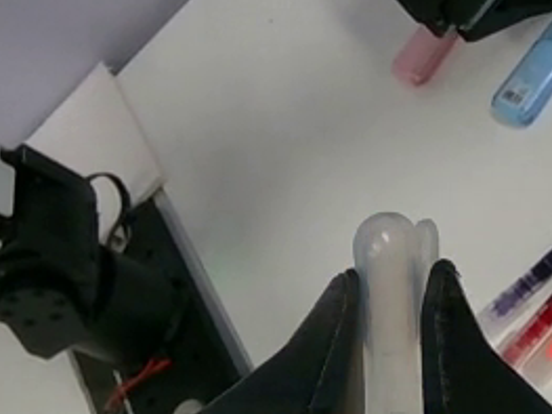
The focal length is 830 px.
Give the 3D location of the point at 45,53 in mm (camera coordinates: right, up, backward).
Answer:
(-189, 129, -734)

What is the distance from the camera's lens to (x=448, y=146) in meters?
0.46

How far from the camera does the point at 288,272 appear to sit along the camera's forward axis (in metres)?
0.50

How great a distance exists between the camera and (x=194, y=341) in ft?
1.71

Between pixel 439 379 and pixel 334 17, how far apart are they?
51.3 centimetres

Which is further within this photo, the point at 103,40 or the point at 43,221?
the point at 103,40

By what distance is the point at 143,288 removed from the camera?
0.51 m

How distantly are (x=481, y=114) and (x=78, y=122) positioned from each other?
38.7cm

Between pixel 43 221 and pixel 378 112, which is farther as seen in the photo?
pixel 378 112

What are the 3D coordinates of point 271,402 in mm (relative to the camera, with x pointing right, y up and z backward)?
(0, -21, -89)

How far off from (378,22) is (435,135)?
0.12m

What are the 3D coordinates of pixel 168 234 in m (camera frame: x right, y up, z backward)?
(-0.070, -0.018, -0.584)

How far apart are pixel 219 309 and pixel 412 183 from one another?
0.15 metres

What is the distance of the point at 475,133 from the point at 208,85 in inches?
9.79

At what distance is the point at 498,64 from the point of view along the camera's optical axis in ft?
1.53

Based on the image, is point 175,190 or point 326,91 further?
point 175,190

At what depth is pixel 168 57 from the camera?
69.4cm

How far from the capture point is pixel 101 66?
2.448ft

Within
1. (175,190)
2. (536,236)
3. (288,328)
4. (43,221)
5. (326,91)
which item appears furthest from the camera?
(175,190)

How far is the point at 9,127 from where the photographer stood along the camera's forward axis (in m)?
0.77

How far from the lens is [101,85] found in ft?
2.41

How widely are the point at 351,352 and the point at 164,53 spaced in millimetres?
622

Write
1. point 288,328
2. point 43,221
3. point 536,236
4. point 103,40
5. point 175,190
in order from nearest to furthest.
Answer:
1. point 536,236
2. point 43,221
3. point 288,328
4. point 175,190
5. point 103,40
